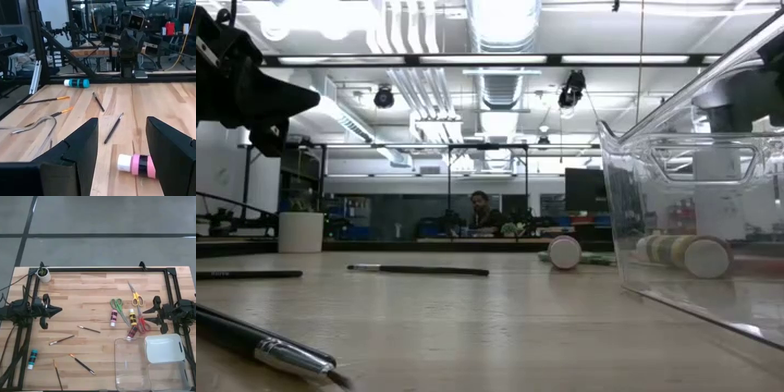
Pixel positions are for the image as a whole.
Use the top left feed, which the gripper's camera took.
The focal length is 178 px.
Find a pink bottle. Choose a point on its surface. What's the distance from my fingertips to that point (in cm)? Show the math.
Where the fingertips would meet: at (126, 127), depth ≈ 10.9 cm
Pink bottle: at (137, 164), depth ≈ 28.4 cm
Ahead = object depth - fingertip depth = 28.4 - 10.9 = 17.5 cm
Right of the fingertips ≈ 3.5 cm
Down from the fingertips ≈ 8.9 cm
Distance = √(ahead² + right² + down²) = √(17.5² + 3.5² + 8.9²) = 19.9 cm
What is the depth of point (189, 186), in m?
0.060
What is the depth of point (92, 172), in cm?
8.8
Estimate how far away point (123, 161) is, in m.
0.295
